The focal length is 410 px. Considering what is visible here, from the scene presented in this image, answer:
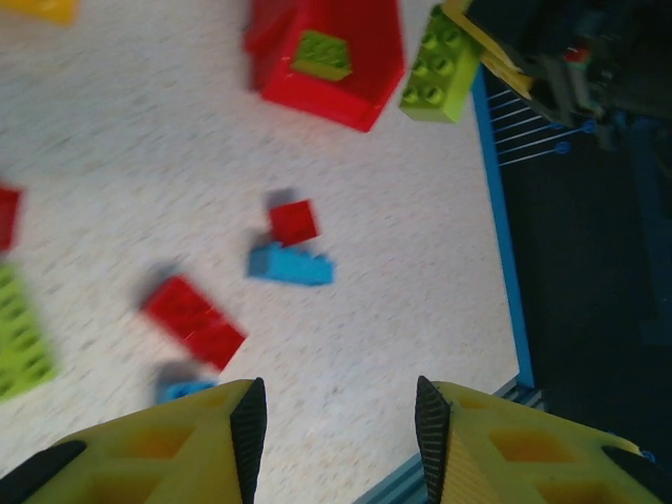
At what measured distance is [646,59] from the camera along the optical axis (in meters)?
0.155

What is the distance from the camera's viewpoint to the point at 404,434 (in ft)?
1.366

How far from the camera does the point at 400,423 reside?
16.27 inches

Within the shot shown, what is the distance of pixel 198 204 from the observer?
294 millimetres

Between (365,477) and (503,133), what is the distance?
54.5 cm

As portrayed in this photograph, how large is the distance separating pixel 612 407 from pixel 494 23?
0.611 m

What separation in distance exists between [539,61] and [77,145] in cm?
25.5

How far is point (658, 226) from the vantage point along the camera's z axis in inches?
20.63

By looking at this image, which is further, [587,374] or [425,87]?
[587,374]

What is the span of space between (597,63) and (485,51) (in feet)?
0.247

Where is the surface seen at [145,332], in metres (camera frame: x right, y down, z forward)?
(-0.121, 0.051, 0.258)

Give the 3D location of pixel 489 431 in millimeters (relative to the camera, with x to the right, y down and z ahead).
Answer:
(26, 30, 67)

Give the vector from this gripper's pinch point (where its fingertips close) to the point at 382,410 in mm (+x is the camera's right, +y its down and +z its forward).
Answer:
(44, 120, 305)

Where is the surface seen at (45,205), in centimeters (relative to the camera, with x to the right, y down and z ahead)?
(-16.5, -2.6, 23.0)

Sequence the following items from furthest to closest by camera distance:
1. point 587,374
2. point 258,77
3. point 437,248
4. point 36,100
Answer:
point 587,374
point 437,248
point 258,77
point 36,100

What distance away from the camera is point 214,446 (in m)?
0.061

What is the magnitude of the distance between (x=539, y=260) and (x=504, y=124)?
0.225 meters

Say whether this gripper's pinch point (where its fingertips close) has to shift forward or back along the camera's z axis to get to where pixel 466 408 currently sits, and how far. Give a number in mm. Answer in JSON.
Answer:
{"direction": "back", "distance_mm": 20}

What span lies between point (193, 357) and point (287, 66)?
0.216 m

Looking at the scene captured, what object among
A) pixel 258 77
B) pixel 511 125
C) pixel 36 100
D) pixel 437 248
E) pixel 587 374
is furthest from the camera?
pixel 511 125

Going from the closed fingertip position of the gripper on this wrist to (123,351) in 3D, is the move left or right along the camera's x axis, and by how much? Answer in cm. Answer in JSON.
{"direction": "left", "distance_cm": 13.2}

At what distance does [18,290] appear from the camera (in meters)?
0.202

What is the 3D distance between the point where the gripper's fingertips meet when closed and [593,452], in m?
0.050

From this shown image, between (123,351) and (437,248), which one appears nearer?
(123,351)

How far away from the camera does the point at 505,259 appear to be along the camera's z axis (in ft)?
2.080

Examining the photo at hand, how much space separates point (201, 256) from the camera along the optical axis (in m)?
0.291
